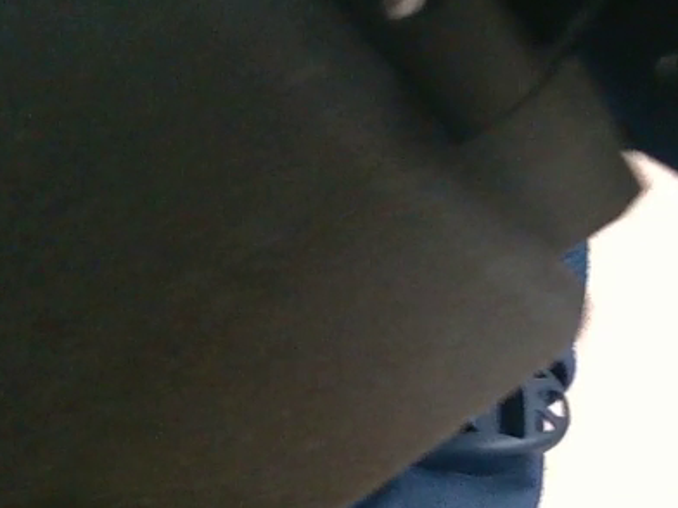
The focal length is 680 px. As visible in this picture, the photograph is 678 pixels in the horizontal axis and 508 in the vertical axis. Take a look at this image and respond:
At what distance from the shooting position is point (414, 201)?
1.56 inches

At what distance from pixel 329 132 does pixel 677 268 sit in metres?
0.250

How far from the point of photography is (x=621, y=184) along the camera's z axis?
0.055 meters

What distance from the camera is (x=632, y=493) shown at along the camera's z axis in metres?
0.199

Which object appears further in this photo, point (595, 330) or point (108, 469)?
point (595, 330)

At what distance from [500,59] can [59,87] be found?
0.027 m

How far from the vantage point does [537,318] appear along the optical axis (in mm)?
53

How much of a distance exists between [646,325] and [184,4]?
0.239 metres

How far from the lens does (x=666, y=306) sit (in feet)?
0.785

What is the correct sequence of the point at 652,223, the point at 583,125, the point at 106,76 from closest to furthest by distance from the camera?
the point at 106,76
the point at 583,125
the point at 652,223

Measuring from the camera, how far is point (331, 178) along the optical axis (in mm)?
36

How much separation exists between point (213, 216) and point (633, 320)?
232 mm

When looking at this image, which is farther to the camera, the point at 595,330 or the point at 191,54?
the point at 595,330

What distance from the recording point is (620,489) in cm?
20.0

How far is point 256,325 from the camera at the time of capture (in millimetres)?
39

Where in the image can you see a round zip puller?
(545, 415)

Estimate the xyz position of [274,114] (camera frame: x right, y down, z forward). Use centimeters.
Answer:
(-0.3, -0.6, 3.2)

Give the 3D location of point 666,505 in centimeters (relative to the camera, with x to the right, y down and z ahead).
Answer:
(10.0, 7.7, 19.7)
